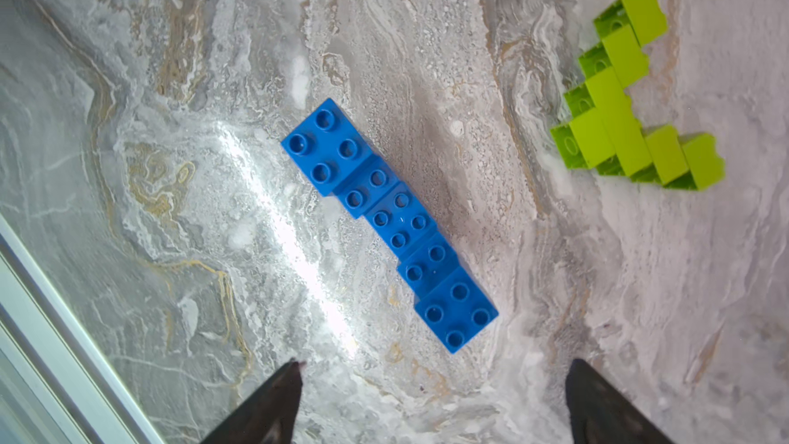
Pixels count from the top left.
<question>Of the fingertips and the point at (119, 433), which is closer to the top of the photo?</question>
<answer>The fingertips</answer>
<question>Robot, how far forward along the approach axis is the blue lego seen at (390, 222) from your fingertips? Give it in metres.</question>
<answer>Roughly 0.097 metres</answer>
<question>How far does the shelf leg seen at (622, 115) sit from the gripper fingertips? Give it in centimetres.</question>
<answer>Roughly 18.5 centimetres</answer>
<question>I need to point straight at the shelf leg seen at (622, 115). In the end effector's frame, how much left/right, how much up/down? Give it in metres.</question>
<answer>0.119 metres right and 0.051 metres up</answer>
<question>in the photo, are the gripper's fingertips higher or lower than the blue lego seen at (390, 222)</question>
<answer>Lower</answer>
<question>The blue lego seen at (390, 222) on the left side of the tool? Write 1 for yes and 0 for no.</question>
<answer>1</answer>
